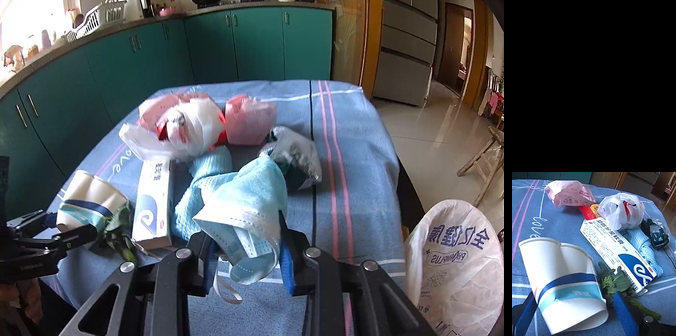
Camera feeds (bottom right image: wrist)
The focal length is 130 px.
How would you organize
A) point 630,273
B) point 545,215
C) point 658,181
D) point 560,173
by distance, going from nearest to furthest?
point 630,273
point 545,215
point 560,173
point 658,181

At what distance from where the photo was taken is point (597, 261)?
0.188 m

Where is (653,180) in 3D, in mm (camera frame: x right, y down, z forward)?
(1020, -1202, 1716)

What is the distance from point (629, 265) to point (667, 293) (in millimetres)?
103

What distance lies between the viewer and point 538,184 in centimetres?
33.1

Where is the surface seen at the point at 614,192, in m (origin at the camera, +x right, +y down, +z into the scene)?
(0.086, -0.235, 0.455)

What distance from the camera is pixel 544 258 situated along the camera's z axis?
106 mm

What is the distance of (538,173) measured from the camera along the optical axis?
1.287 meters

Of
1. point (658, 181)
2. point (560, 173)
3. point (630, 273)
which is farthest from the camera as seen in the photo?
point (658, 181)

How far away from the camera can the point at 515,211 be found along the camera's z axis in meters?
0.209

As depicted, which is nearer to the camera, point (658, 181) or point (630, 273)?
point (630, 273)

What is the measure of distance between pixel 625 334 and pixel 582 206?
24.7cm

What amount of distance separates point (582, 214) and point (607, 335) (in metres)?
0.229

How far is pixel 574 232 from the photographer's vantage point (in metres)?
0.217

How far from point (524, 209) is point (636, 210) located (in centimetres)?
21.1

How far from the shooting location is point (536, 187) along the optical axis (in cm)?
31.5

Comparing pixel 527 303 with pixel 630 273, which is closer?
pixel 527 303

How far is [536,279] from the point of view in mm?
96

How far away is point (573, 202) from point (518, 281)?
0.188 m

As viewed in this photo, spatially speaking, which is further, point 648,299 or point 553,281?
point 648,299

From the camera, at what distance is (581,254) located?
13.6 centimetres

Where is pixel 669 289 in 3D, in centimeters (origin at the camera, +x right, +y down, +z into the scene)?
(14.3, 6.2, 20.2)

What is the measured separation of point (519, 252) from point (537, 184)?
0.294m
